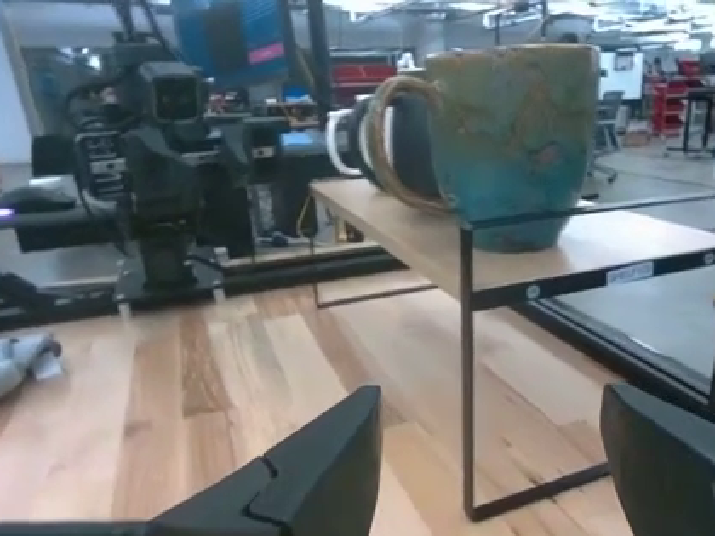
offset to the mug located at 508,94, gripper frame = right: 2.5 centimetres / up: 5.9 centimetres / forward: 21.4 centimetres
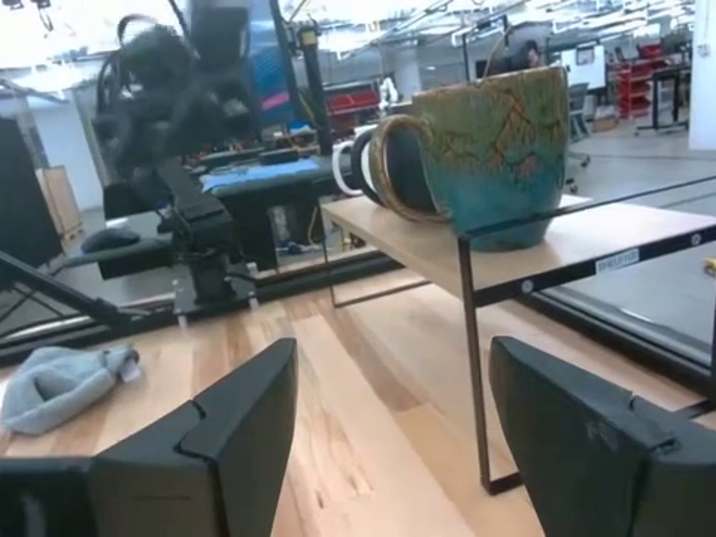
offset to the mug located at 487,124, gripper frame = right: 7.4 centimetres / up: 3.6 centimetres / forward: 21.1 centimetres
